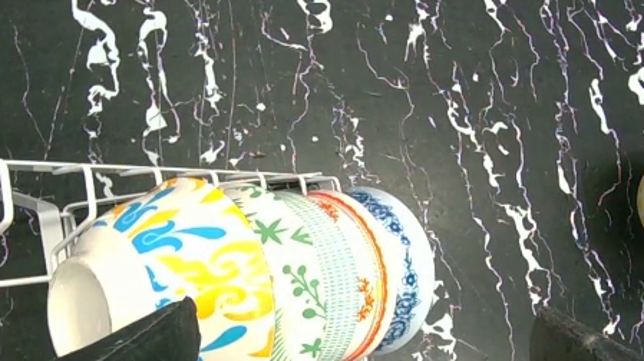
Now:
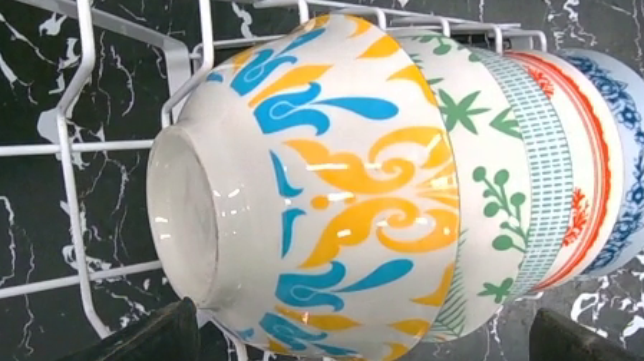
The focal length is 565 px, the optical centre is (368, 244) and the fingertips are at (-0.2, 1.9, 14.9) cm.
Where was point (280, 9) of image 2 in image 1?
[138, 175]
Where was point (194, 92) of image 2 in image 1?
[82, 235]
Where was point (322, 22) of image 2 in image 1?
[172, 183]
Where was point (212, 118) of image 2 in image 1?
[103, 248]
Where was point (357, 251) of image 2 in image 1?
[208, 322]
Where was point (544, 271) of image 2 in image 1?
[348, 336]
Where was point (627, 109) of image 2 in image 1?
[393, 223]
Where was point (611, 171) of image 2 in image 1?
[385, 264]
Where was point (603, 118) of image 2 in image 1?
[374, 230]
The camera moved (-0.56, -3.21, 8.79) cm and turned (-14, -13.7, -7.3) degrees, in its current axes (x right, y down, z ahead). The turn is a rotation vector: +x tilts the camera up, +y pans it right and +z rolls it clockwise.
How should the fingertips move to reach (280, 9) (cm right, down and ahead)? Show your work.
Same point in image 1: (138, 175)
Lens distortion: small, but there's too little parallax to triangulate reliably
Estimated depth ≈ 32.7 cm
Right of the camera = (x - centre x) * depth / focal length = (280 - 368) * 32.7 / 565 = -5.1 cm
Down from the camera = (y - centre y) * depth / focal length = (9 - 244) * 32.7 / 565 = -13.6 cm
Offset = (right, down, depth) - fingertips = (-5.1, -13.6, 32.7) - (-0.2, 1.9, 14.9) = (-4.9, -15.5, 17.8) cm
Between the fingers? no
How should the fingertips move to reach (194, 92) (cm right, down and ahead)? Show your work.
Same point in image 1: (82, 235)
Lens distortion: small
Corrected for the turn = (82, 235) rotated by (14, 13.7, 7.3) degrees = (240, 73)
Parallax in x = 240 - 194 = 46 px
Pixels from centre = 240 - 368 = -128 px
Depth = (focal length * move right - pixels from centre * move ahead) / parallax = (565 * (-0.56) - (-128) * 8.79) / 46 = (-316.4 - (-1125.12)) / 46 = 808.72 / 46 = 17.6 cm
Right of the camera = (x - centre x) * depth / focal length = (194 - 368) * 17.6 / 565 = -5.4 cm
Down from the camera = (y - centre y) * depth / focal length = (92 - 244) * 17.6 / 565 = -4.7 cm
Offset = (right, down, depth) - fingertips = (-5.4, -4.7, 17.6) - (-0.2, 1.9, 14.9) = (-5.2, -6.6, 2.7) cm
Between the fingers? no
